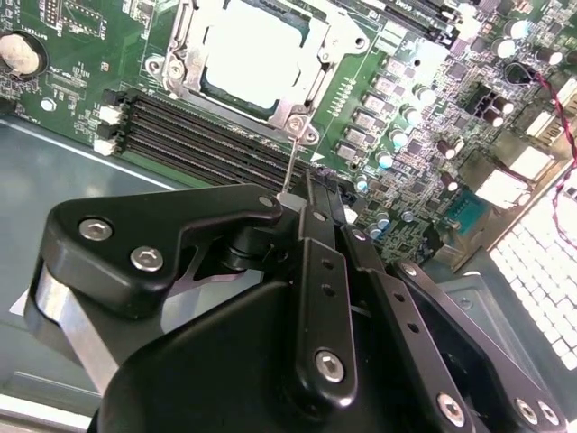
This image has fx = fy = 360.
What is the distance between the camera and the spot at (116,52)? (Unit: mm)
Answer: The z-distance from the camera to the spot at (116,52) is 189 mm.
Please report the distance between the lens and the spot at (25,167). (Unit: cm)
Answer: From where the picture was taken, the spot at (25,167) is about 18.6 cm away.
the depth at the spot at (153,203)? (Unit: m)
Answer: The distance between the lens and the spot at (153,203) is 0.088 m.
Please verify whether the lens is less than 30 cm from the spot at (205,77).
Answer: Yes
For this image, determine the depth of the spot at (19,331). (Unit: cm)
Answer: Along the camera's viewing axis, the spot at (19,331) is 12.1 cm out.
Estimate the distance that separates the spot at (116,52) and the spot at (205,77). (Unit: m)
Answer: The distance separating the spot at (116,52) and the spot at (205,77) is roughly 0.049 m.
